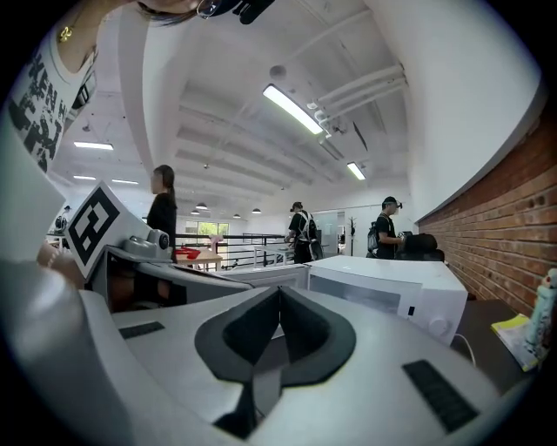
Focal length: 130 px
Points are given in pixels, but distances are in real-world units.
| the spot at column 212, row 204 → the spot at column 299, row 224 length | 4.79 m. |
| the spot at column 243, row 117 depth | 2.21 m. |
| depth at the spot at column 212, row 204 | 5.59 m. |
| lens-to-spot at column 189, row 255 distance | 1.56 m. |
